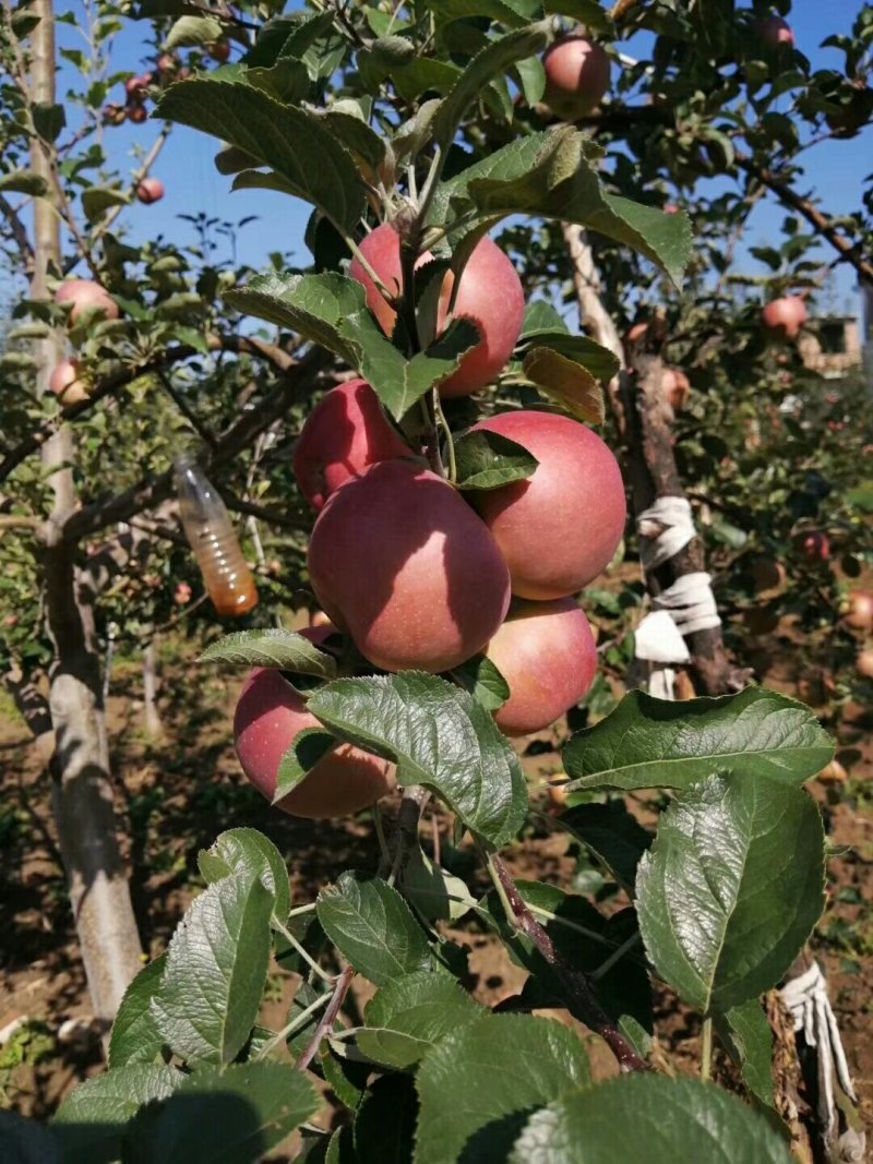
[request] What's the biggest dimension of the green leaf at pixel (698,741)? Use a full sentence.
[reply] The true length of the green leaf at pixel (698,741), not its pixel size, is 0.096m.
[request] Determine whether the red apple at pixel (408,570) is narrower than 0.051m.
[reply] no
